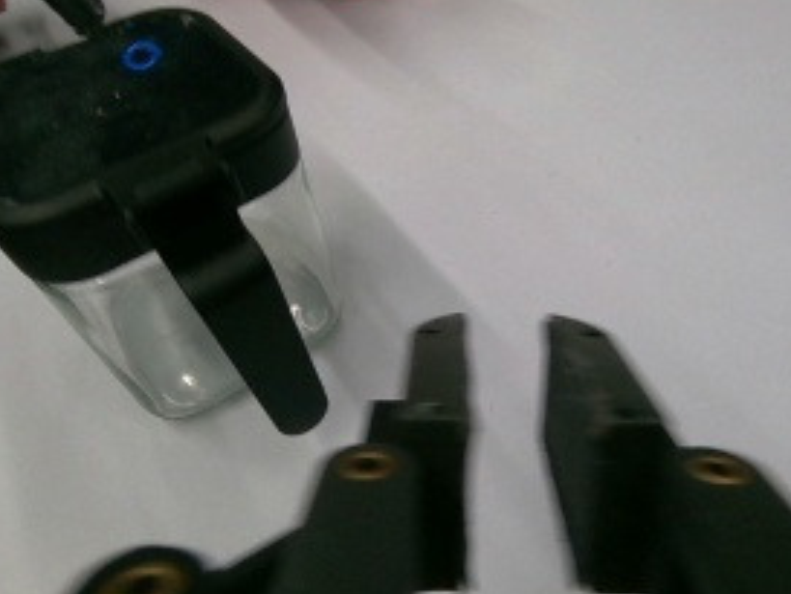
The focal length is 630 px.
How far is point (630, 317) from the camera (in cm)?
20.6
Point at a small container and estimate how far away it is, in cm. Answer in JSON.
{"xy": [120, 143], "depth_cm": 13.9}
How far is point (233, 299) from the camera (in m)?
0.14
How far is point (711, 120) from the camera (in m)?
0.26
